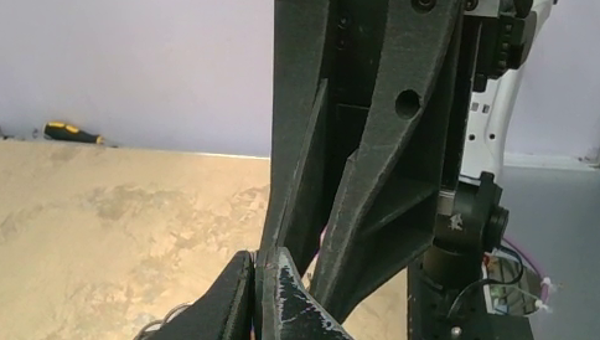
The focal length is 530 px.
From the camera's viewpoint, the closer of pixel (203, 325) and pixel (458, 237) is pixel (203, 325).
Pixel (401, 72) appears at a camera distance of 16.7 cm.
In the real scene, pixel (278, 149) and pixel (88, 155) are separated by 76.5 cm, point to point.
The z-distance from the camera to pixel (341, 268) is 15.8 cm.
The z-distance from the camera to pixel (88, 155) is 86.4 cm.
